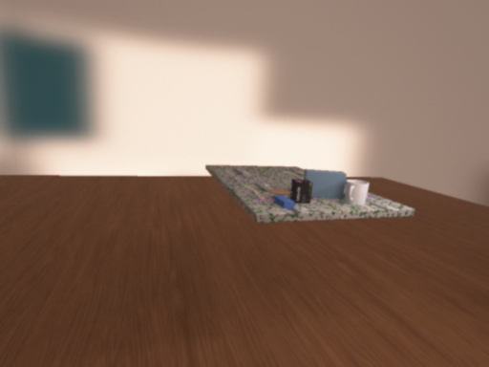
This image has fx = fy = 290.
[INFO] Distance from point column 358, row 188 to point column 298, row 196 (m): 0.244
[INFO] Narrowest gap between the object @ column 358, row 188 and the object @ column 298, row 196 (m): 0.149
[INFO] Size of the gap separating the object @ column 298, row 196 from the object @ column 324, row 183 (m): 0.046
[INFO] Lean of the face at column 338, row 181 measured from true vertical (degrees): 0
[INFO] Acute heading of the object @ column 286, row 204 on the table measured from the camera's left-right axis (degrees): 72
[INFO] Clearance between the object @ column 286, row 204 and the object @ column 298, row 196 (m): 0.035
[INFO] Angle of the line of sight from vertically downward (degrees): 78
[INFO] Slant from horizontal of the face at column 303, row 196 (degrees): 90
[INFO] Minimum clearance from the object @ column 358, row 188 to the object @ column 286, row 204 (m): 0.243
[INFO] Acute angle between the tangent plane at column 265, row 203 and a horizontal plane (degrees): 0
